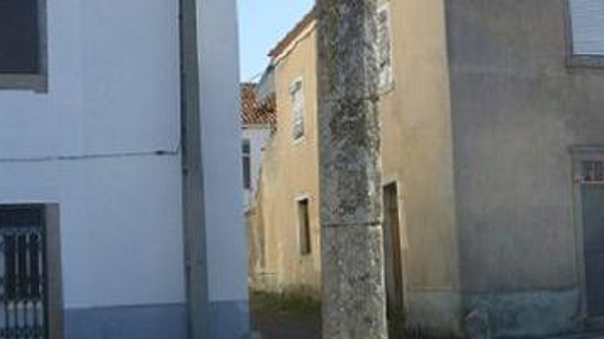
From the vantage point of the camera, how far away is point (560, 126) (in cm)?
1449

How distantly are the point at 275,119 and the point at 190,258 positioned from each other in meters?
11.3

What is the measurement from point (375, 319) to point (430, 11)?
10.1 m

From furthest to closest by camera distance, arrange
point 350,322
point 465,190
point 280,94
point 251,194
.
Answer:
1. point 251,194
2. point 280,94
3. point 465,190
4. point 350,322

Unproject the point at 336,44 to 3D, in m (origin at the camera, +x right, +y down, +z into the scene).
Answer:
(0.20, -0.70, 5.25)

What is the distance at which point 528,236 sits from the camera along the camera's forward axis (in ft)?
45.7

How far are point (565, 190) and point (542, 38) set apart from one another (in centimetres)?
244

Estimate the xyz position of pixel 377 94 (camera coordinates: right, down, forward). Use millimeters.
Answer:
(437, -433, 5343)

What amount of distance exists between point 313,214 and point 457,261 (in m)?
6.99

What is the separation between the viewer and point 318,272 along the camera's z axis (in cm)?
1959

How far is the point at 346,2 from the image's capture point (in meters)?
5.26

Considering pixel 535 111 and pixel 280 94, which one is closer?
pixel 535 111

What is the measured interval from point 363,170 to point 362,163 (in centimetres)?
4

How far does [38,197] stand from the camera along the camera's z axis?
12268 millimetres

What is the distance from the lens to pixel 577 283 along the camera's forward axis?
14111 mm

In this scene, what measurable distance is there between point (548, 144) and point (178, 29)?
593 centimetres

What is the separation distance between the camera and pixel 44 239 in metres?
12.3

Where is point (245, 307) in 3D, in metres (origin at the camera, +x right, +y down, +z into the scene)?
(-0.77, 1.90, 12.69)

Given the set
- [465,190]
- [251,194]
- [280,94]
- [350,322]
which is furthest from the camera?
[251,194]

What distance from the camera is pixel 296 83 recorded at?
68.7 feet

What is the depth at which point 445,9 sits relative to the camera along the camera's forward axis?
1395 centimetres

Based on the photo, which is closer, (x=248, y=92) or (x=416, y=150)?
(x=416, y=150)
